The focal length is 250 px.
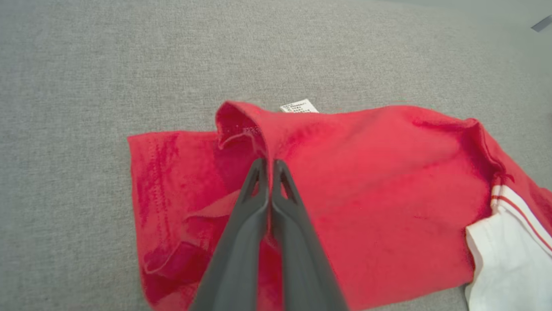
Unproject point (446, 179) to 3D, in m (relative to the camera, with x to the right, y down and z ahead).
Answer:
(0.143, 0.021, 0.214)

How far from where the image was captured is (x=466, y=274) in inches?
7.85

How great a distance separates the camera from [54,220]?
0.450 feet

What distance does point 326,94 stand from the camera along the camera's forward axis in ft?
0.76

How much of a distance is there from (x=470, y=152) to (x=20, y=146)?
0.35 metres

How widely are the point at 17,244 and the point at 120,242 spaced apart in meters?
0.06

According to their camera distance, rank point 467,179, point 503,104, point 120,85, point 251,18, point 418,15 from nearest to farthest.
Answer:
point 120,85 < point 467,179 < point 251,18 < point 503,104 < point 418,15

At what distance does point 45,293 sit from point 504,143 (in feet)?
1.41

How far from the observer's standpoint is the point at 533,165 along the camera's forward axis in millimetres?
291

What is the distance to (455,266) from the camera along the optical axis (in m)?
0.20

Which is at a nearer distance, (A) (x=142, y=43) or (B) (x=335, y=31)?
(A) (x=142, y=43)

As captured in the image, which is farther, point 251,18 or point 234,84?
point 251,18

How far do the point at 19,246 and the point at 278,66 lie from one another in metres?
0.23

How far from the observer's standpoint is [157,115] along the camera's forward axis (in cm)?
17.7

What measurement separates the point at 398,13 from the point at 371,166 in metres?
0.26

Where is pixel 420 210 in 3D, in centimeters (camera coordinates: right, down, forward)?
(11.3, 4.4, 19.9)

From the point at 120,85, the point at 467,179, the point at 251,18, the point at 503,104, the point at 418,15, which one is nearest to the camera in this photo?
the point at 120,85

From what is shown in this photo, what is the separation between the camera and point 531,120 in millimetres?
324

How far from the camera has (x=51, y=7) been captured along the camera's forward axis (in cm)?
18.9

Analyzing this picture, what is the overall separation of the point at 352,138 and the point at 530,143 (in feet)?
0.92

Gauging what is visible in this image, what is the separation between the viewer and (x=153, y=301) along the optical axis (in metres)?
0.14

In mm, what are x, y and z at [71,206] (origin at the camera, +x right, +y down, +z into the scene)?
(-127, 32, 142)

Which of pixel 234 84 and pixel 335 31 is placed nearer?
pixel 234 84
